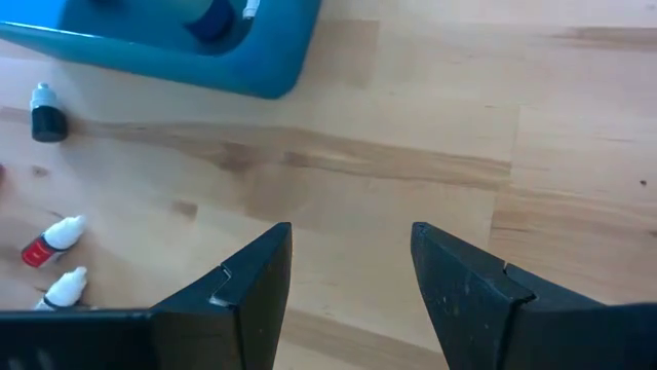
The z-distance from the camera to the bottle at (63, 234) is 22.8 cm.
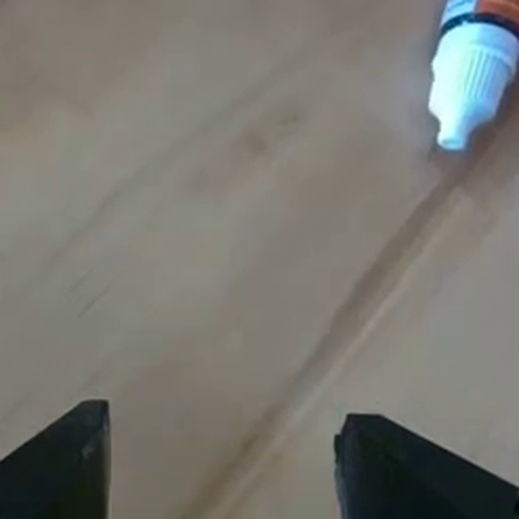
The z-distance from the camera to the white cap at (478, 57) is 14.7 cm.
